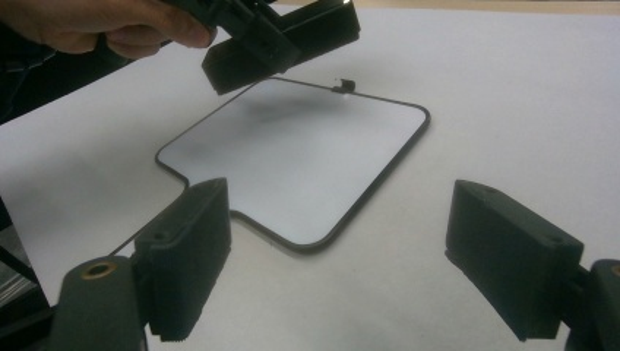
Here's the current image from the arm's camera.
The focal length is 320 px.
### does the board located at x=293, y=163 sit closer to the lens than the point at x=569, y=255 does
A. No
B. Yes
A. No

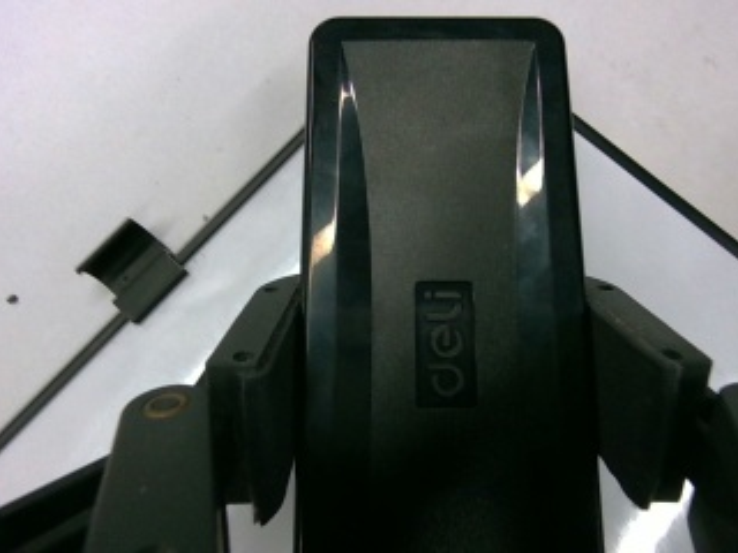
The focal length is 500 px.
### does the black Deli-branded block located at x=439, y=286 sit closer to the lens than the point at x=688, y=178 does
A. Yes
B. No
A. Yes

